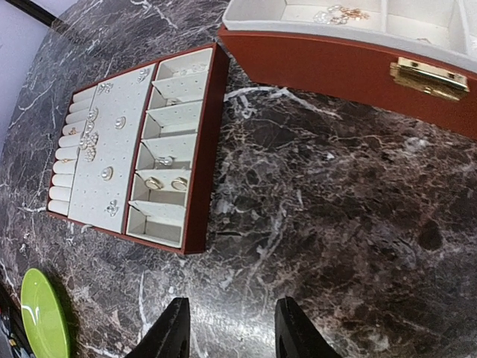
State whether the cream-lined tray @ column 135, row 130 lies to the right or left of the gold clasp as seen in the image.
left
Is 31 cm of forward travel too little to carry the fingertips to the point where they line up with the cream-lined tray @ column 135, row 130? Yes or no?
no
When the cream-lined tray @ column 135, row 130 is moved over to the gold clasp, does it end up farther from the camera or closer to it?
closer
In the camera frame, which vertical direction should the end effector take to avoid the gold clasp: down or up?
down
